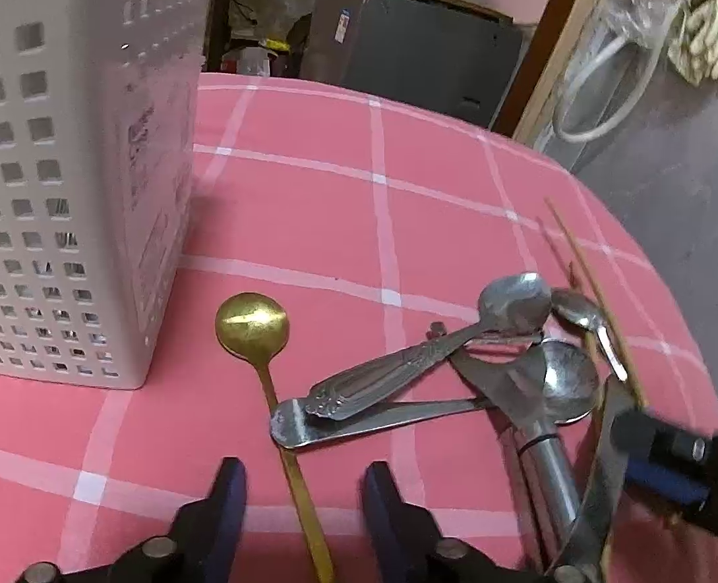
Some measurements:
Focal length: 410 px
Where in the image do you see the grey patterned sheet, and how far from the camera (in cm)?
This photo doesn't show any grey patterned sheet.

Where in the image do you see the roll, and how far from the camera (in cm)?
This photo doesn't show any roll.

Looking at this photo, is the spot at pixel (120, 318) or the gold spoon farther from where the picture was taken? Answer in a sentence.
Of the two, the spot at pixel (120, 318) and the gold spoon, the farther is the gold spoon.

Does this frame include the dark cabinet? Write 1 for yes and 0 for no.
1

